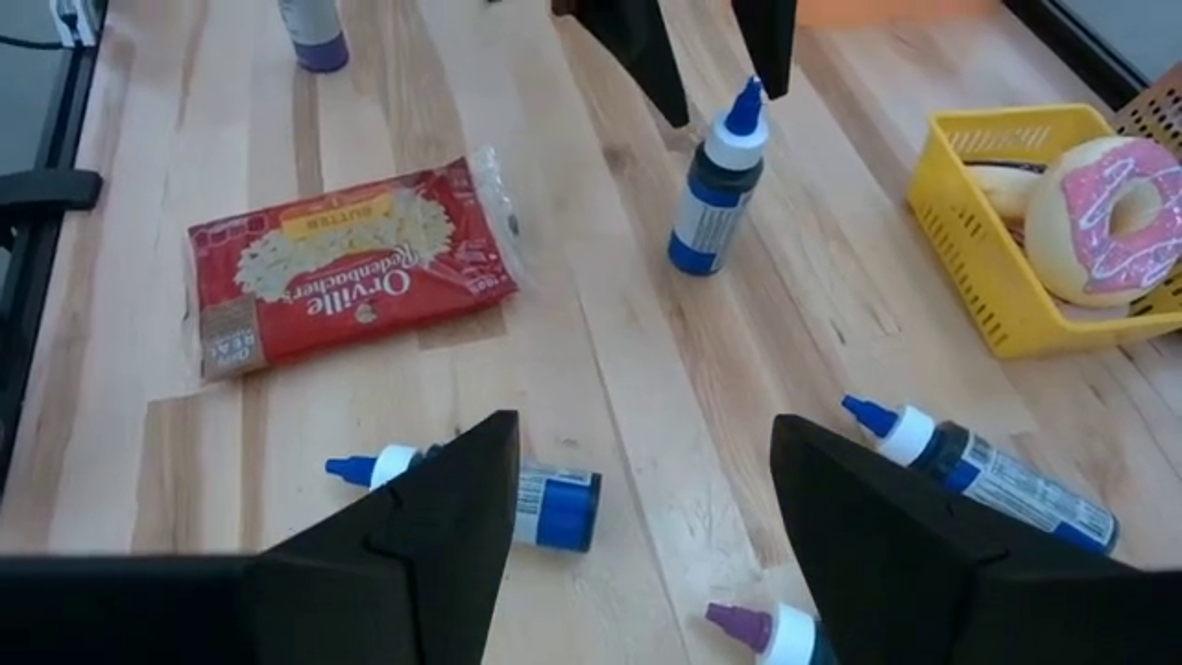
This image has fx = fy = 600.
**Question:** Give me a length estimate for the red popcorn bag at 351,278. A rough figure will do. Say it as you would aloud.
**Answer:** Seventeen centimetres.

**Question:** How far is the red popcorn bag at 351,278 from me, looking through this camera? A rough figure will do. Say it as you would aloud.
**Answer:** Thirty-two centimetres.

